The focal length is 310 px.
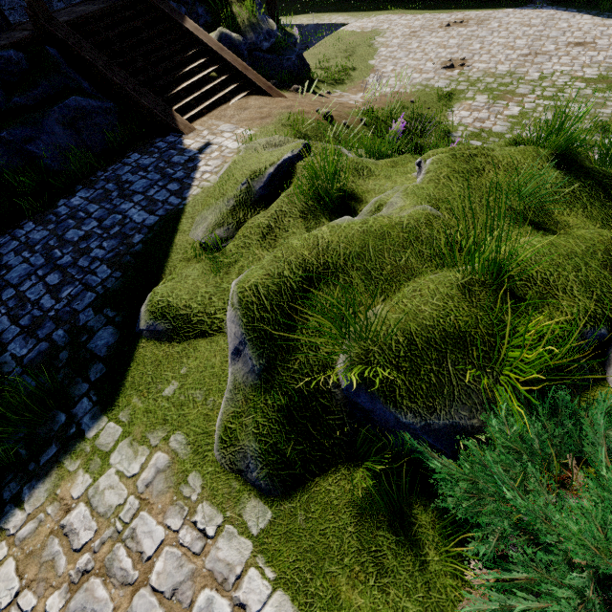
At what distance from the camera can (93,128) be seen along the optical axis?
748 centimetres

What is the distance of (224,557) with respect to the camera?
2.45m

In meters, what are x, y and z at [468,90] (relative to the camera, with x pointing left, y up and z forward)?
(-5.86, 7.80, 11.07)

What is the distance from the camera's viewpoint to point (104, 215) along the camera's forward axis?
6055 millimetres

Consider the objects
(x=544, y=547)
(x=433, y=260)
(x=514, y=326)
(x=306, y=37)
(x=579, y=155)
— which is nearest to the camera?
(x=544, y=547)

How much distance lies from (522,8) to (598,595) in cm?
2436

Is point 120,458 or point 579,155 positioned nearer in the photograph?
point 120,458

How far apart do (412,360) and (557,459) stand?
1.15 metres

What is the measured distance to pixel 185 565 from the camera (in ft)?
8.11

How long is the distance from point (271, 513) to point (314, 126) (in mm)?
8523

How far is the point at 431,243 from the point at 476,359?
1320 mm

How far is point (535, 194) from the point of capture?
385 cm

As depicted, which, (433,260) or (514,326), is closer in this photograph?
(514,326)

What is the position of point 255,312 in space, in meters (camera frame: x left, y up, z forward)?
(0.47, -0.06, 2.86)

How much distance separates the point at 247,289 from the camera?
2926mm

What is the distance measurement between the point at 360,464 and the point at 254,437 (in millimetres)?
949

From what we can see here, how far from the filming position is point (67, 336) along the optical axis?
4363mm

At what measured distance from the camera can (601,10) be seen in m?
14.3

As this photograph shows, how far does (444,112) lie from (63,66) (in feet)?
36.2

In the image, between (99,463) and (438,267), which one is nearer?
(438,267)

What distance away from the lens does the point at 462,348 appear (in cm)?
255

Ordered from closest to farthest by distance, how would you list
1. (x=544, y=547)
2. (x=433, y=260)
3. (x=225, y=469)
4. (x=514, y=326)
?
(x=544, y=547) < (x=514, y=326) < (x=225, y=469) < (x=433, y=260)

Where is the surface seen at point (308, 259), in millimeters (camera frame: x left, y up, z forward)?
(-24, 457, 3016)
